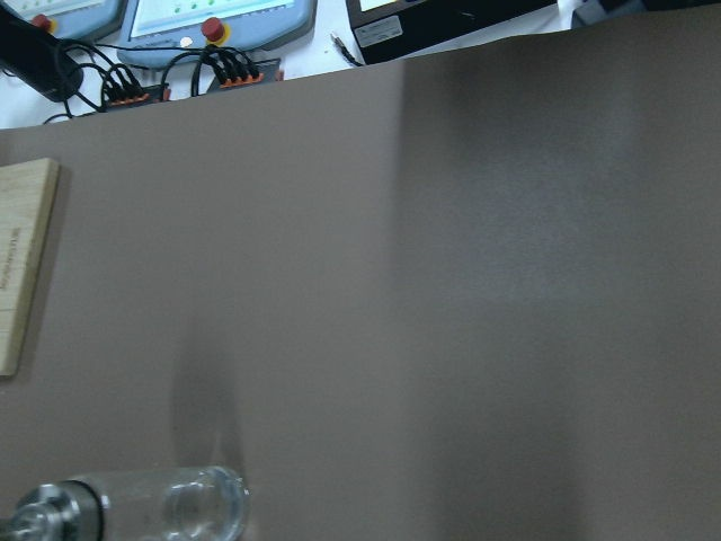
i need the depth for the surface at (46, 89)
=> roughly 76.4 centimetres
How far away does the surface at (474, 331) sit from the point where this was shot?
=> roughly 39.8 centimetres
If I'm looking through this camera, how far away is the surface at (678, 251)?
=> roughly 37.2 centimetres
